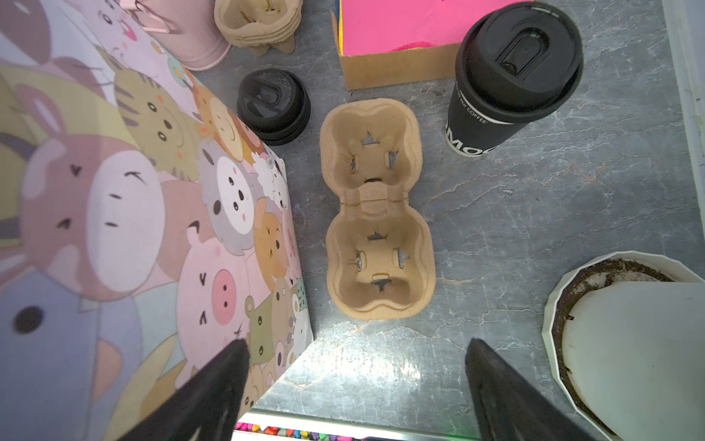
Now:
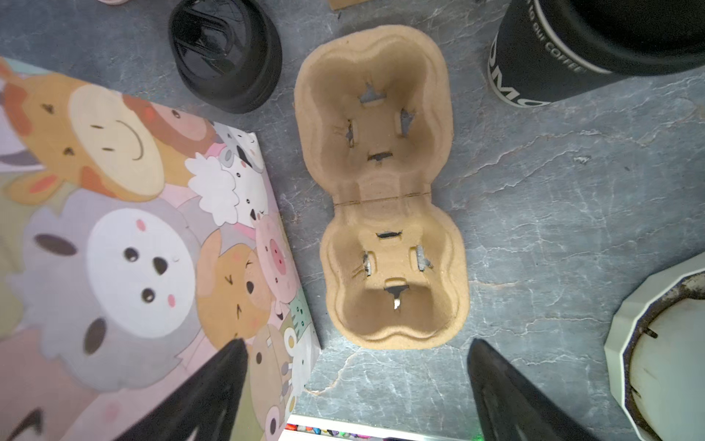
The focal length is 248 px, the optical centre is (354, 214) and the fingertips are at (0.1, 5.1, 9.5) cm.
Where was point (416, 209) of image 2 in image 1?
[398, 211]
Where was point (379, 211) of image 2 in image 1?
[372, 208]
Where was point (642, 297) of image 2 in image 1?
[559, 288]
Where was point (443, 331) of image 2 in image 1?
[417, 302]
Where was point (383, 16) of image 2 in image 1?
[380, 97]
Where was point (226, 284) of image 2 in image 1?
[266, 232]
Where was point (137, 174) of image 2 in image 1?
[233, 147]
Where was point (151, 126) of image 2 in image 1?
[237, 128]
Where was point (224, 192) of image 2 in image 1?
[268, 180]
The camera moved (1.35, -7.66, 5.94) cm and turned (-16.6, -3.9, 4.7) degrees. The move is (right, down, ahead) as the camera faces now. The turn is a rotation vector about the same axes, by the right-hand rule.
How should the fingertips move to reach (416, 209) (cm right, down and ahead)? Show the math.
Match in image 1: (398, 211)
Lens distortion: small
Without the rotation = (398, 211) rotated by (16.6, 3.9, -4.7) degrees = (415, 132)
Parallax in y = 132 - 209 = -77 px
Pixels from centre = 132 - 214 = -82 px
Depth = (focal length * move down - pixels from centre * move ahead) / parallax = (248 * (-7.66) - (-82) * 5.94) / (-77) = (-1899.68 - (-487.08)) / (-77) = -1412.6 / (-77) = 18.3 cm
Right of the camera = (x - centre x) * depth / focal length = (416 - 354) * 18.3 / 248 = 4.6 cm
Down from the camera = (y - centre y) * depth / focal length = (209 - 214) * 18.3 / 248 = -0.4 cm
Offset = (right, down, depth) - fingertips = (4.6, -0.4, 18.3) - (0.1, 5.1, 9.5) = (4.5, -5.5, 8.8) cm
Between the fingers? no
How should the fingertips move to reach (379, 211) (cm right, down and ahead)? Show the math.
Match in image 1: (372, 208)
Lens distortion: small
Without the rotation = (372, 208) rotated by (16.6, 3.9, -4.7) degrees = (387, 131)
Parallax in y = 131 - 211 = -80 px
Pixels from centre = 131 - 214 = -83 px
Depth = (focal length * move down - pixels from centre * move ahead) / parallax = (248 * (-7.66) - (-83) * 5.94) / (-80) = (-1899.68 - (-493.02)) / (-80) = -1406.66 / (-80) = 17.6 cm
Right of the camera = (x - centre x) * depth / focal length = (379 - 354) * 17.6 / 248 = 1.8 cm
Down from the camera = (y - centre y) * depth / focal length = (211 - 214) * 17.6 / 248 = -0.2 cm
Offset = (right, down, depth) - fingertips = (1.8, -0.2, 17.6) - (0.1, 5.1, 9.5) = (1.7, -5.3, 8.1) cm
Between the fingers? no
